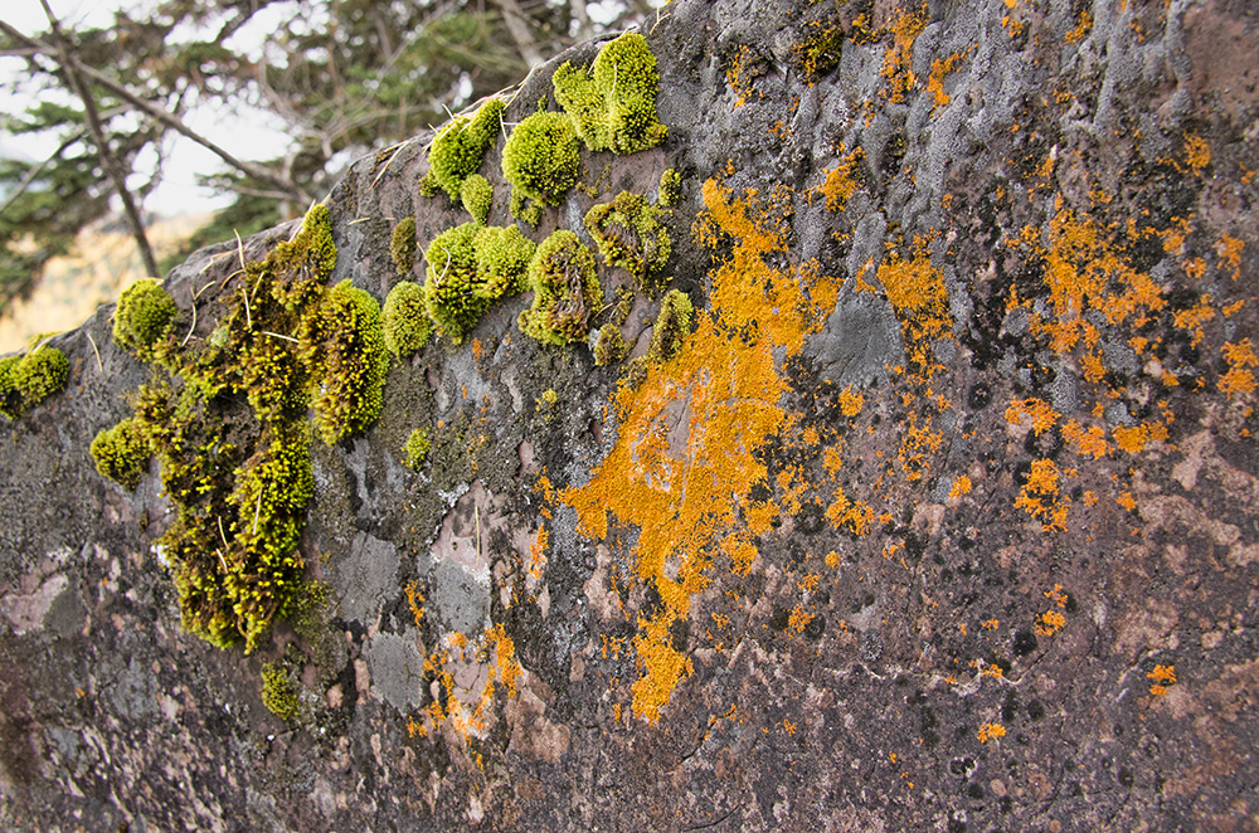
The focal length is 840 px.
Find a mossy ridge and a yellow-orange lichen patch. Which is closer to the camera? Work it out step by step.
Mossy ridge: pixel (265, 436), depth ~ 36.0 cm
Yellow-orange lichen patch: pixel (704, 433), depth ~ 28.4 cm
Comparison: 28.4 < 36.0
Answer: yellow-orange lichen patch
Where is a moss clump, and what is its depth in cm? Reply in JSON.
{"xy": [348, 363], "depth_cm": 34.1}
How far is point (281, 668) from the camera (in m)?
0.356
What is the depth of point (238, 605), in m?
0.349
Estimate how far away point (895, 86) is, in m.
0.258
